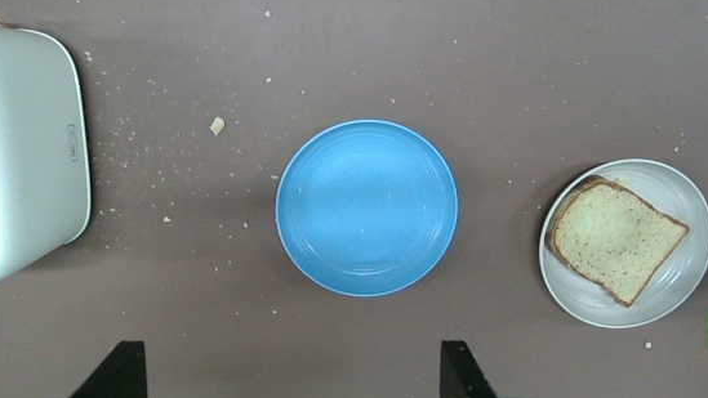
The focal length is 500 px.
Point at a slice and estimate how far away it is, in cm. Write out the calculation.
Location: (610, 235)
Edges: (583, 276), (639, 198)
Apparent size = √((639 − 583)² + (276 − 198)²) = 96 px
Real size ≈ 10.7 cm
Distance = focal length × real size / apparent size = 500 × 10.7 / 96 = 55.7 cm
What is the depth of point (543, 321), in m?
0.593
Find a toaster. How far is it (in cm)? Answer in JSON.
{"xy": [0, 169], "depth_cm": 39.5}
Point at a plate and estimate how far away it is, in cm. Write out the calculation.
Location: (366, 195)
Edges: (276, 208), (458, 208)
Apparent size = 458 − 276 = 182 px
Real size ≈ 19.9 cm
Distance = focal length × real size / apparent size = 500 × 19.9 / 182 = 54.7 cm
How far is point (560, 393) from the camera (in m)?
0.609
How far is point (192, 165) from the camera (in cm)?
55.4
